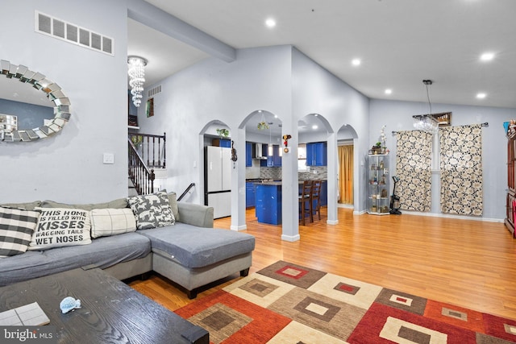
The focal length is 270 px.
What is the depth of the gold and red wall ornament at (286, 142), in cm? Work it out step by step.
Endpoints: (287, 134), (285, 153)
Actual size ≈ 34.0 cm
Size in pixels = √((287 − 285)² + (153 − 134)²) = 19 px
Depth = focal length × actual size ÷ size in pixels = 270 × 34.0 ÷ 19 = 483.2 cm
